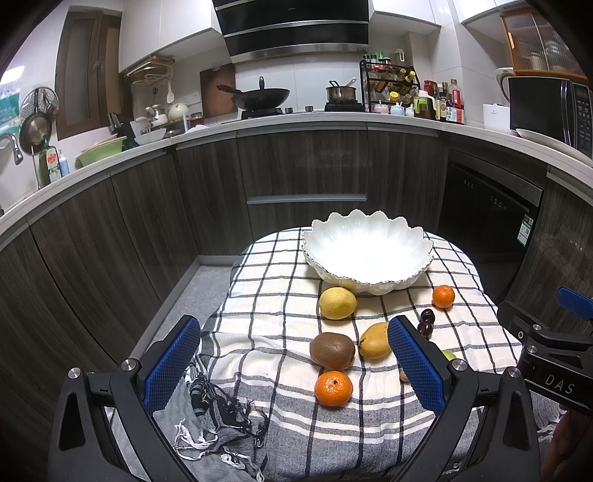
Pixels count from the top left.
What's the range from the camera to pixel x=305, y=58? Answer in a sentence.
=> I'd say 109.1cm.
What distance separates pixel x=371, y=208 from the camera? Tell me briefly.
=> 105.6cm.
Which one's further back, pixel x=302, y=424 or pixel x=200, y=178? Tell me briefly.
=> pixel x=200, y=178
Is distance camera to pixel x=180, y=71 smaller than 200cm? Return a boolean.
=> true
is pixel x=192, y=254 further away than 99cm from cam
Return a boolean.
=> true
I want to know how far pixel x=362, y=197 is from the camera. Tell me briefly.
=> 103.2cm from the camera.
